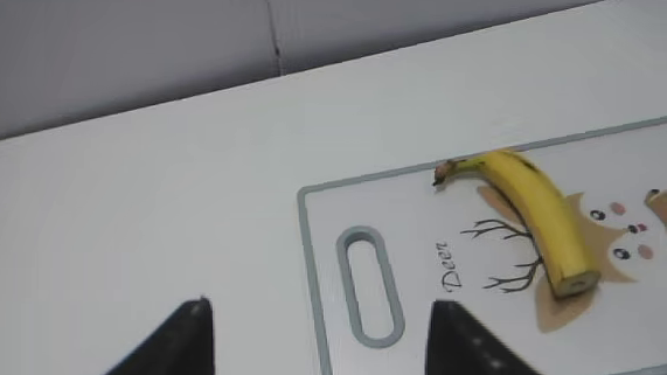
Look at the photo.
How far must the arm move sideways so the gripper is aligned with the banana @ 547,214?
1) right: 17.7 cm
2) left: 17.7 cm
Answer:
1
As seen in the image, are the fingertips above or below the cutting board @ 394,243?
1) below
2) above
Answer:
1
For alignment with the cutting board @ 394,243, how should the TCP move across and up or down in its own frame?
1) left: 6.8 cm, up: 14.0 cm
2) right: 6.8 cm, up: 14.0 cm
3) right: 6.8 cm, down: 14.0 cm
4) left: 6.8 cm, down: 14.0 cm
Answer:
3
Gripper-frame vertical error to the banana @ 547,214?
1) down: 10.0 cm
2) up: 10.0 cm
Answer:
1
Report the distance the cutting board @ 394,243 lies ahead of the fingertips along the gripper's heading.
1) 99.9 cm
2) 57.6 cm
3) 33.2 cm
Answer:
3
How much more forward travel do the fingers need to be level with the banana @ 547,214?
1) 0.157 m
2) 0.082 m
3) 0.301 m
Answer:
3
